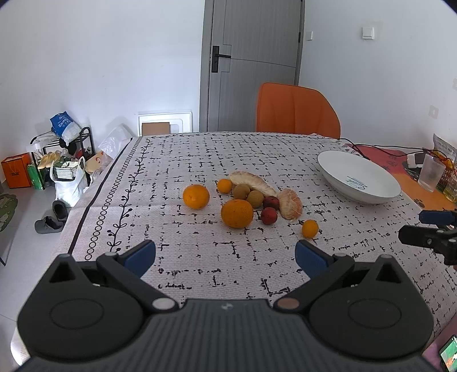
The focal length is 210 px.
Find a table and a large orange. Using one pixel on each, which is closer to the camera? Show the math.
Table: pixel (200, 257), depth ~ 23.6 cm
Large orange: pixel (237, 213), depth ~ 27.0 cm
Compare the depths: 23.6 < 27.0
Answer: table
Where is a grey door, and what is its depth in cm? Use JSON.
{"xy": [254, 57], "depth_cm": 153.3}
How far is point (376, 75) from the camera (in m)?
0.846
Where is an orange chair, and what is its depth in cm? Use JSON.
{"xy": [297, 112], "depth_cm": 92.6}
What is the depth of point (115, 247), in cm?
23.4
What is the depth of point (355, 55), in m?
0.959
